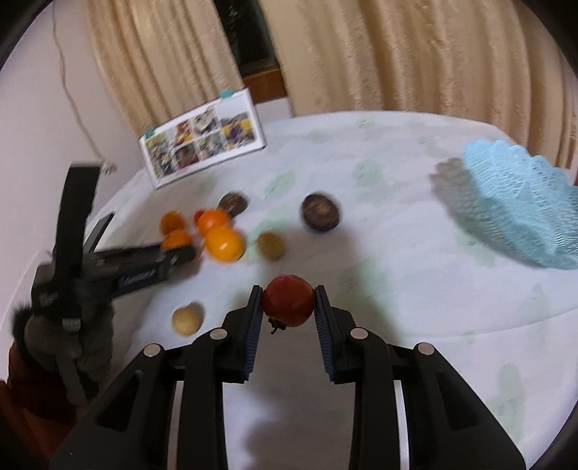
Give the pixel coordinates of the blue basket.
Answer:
(520, 206)

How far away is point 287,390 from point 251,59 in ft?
3.52

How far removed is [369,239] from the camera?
0.20 metres

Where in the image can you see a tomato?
(288,299)

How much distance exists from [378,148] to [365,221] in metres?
0.19

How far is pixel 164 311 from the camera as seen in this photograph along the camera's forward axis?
0.20 metres

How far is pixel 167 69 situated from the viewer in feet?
1.85

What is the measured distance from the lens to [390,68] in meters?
0.45

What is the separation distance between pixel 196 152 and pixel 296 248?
0.38 meters

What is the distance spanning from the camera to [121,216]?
1.452ft

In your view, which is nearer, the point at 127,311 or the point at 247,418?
the point at 247,418

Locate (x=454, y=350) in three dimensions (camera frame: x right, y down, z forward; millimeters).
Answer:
(117, 79, 106)

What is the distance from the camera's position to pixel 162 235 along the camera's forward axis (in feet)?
1.01

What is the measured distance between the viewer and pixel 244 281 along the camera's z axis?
0.674ft

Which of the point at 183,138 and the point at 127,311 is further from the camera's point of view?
the point at 183,138

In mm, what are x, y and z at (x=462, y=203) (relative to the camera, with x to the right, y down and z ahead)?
(203, -39, 195)

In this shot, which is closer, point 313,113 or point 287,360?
point 287,360

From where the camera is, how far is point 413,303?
0.14m

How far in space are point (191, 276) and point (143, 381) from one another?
19.0cm
